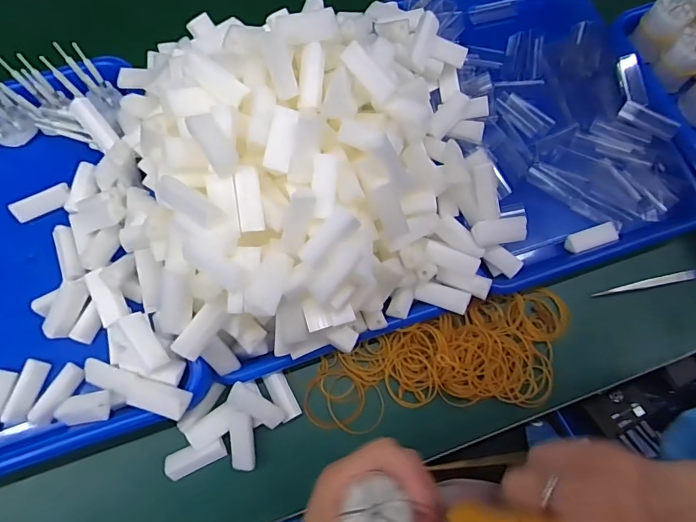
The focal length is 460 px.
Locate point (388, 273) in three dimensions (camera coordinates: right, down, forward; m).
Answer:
(0.032, 0.009, 0.355)

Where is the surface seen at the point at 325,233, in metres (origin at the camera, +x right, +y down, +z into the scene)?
(-0.015, -0.019, 0.307)

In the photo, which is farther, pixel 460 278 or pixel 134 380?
pixel 460 278

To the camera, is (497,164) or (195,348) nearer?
(195,348)

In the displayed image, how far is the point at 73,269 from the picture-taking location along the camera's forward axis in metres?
0.387

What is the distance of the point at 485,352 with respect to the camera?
1.287 feet

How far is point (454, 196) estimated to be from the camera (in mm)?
397

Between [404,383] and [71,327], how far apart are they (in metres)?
0.275

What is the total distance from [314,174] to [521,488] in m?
0.226

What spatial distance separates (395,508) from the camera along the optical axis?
9.44 inches

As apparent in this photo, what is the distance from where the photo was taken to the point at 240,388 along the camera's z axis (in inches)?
14.48

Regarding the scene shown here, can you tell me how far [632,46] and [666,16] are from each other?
0.121ft

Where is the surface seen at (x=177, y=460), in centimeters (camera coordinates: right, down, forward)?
(-13.7, 16.0, 38.0)

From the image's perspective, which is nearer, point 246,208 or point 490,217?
point 246,208

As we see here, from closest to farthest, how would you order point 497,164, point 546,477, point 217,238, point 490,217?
point 546,477 < point 217,238 < point 490,217 < point 497,164

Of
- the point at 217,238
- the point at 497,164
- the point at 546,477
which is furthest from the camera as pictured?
the point at 497,164

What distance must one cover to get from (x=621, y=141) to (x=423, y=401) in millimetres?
325

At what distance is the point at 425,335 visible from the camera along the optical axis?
402 millimetres

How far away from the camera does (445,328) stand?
1.319ft

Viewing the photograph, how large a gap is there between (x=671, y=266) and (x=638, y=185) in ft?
0.280

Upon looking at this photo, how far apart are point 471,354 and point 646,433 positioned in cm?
36.5

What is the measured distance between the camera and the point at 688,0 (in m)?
0.448

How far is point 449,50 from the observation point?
1.321 feet
